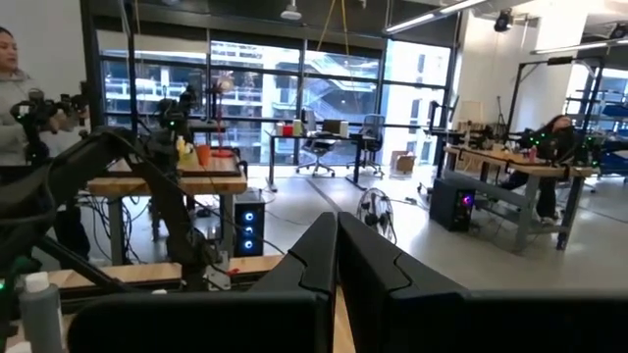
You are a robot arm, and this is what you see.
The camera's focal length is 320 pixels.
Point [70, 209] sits 5.6 feet from the camera.
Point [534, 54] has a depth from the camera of 17.1 feet.
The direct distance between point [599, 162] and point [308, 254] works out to 13.7 feet.
